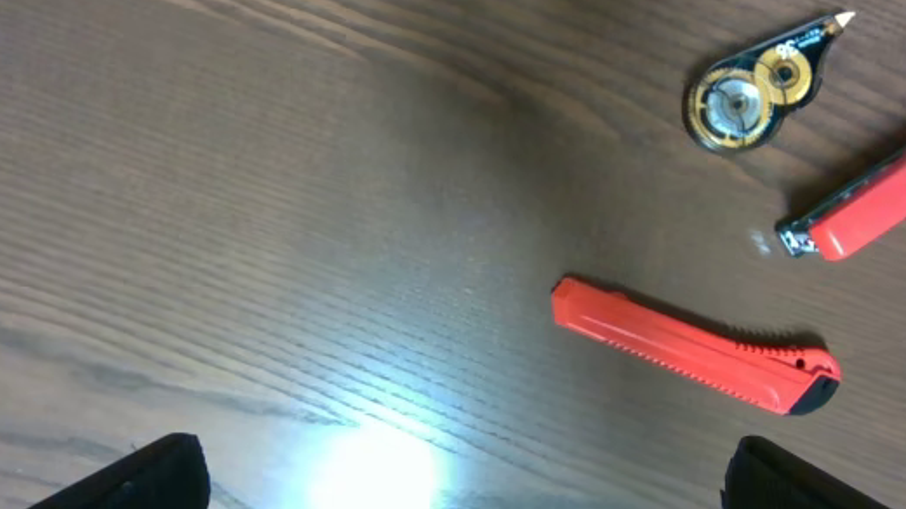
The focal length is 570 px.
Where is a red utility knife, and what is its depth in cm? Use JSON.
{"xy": [783, 377], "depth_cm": 27.9}
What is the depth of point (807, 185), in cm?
29.2
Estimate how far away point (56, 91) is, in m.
0.290
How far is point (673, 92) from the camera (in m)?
0.290
